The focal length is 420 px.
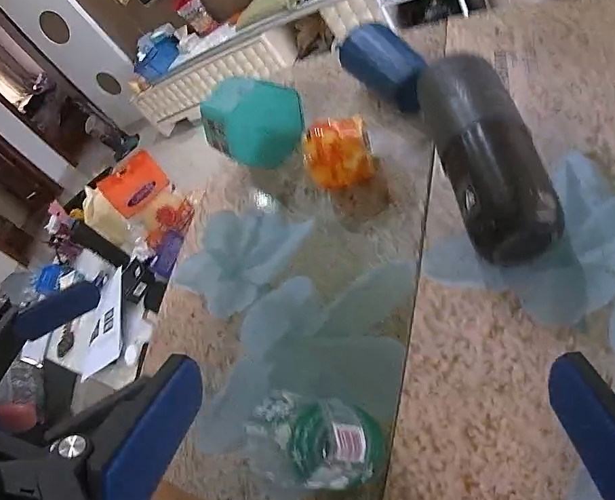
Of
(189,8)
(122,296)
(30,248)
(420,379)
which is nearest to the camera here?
(420,379)

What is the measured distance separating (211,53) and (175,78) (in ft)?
1.012

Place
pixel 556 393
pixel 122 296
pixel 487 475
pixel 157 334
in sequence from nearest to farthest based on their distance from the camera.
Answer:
1. pixel 556 393
2. pixel 487 475
3. pixel 157 334
4. pixel 122 296

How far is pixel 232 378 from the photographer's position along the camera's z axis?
0.369 metres

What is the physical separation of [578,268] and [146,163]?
954 mm

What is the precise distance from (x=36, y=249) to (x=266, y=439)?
4001 mm

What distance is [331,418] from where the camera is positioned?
8.91 inches

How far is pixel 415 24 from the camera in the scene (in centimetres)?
154.4

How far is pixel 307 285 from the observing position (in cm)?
36.9

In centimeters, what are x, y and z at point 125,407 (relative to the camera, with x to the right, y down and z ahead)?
(-4.5, 3.7, 8.8)

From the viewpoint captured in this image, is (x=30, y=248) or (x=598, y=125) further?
(x=30, y=248)

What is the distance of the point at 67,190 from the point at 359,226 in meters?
4.039

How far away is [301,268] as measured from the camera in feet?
1.256

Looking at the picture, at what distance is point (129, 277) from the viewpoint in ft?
3.482

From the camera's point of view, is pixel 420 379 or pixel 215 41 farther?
pixel 215 41

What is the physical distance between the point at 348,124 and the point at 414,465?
28.4 centimetres

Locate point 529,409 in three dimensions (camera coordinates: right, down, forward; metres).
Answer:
(0.135, 0.103, 0.221)

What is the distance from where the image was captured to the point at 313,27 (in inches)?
74.40

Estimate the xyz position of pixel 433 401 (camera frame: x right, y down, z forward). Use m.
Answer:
(0.082, 0.104, 0.260)

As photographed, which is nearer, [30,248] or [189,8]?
[189,8]

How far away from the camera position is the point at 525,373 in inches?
9.18

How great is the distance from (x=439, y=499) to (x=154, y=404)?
218mm

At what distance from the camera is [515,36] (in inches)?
14.95
